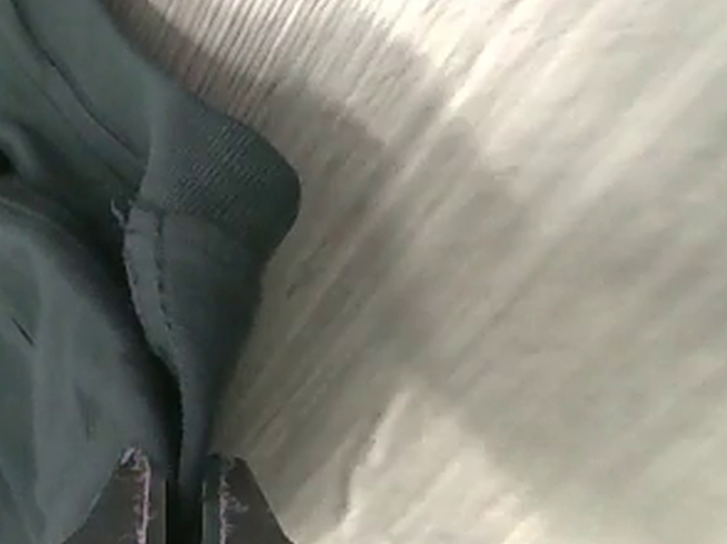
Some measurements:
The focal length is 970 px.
Give the 3D distance separating the spot at pixel 688,248 and the spot at pixel 547,285.

About 2.4 cm apart.

Who's farther from the camera here, the spot at pixel 651,6 or the spot at pixel 285,55?

The more distant is the spot at pixel 285,55.

At what distance from the camera does the spot at pixel 688,248 appear?

The depth is 16.2 cm.

